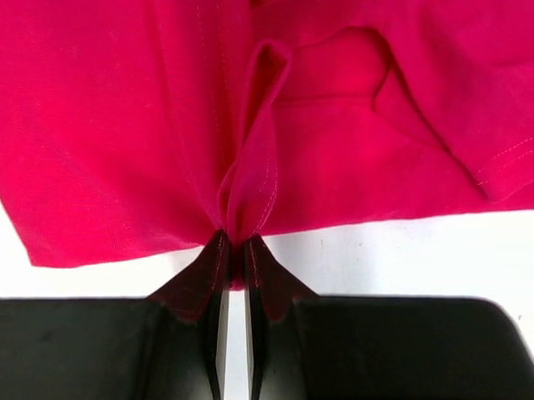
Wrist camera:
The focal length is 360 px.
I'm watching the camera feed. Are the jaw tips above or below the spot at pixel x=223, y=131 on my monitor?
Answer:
Below
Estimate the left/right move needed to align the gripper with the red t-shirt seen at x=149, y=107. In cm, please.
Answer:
Left by 4.6 cm
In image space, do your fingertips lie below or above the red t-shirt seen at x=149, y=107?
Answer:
Below
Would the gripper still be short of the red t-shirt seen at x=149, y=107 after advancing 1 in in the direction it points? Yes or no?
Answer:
Yes
